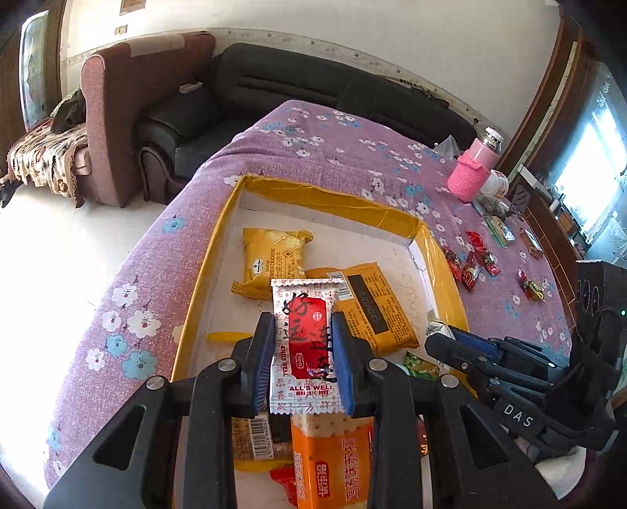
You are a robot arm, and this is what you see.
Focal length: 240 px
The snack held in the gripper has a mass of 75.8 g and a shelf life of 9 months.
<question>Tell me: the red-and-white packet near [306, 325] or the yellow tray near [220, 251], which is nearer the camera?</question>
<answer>red-and-white packet</answer>
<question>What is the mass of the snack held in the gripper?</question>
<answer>Its mass is 75.8 g.</answer>
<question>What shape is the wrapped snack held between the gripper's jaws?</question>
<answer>It is roughly rectangular, with crimped edges at the ends.</answer>
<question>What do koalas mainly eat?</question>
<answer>Koalas mainly eat eucalyptus leaves.</answer>
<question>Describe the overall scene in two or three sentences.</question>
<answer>A robot gripper holds a small wrapped snack above a shallow box containing other packaged snacks. The box rests on a table with a floral cloth, where a few more wrapped sweets and a pink bottle also sit. Behind the table are a sofa and an armchair in a bright room.</answer>
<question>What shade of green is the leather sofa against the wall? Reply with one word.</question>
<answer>Black</answer>
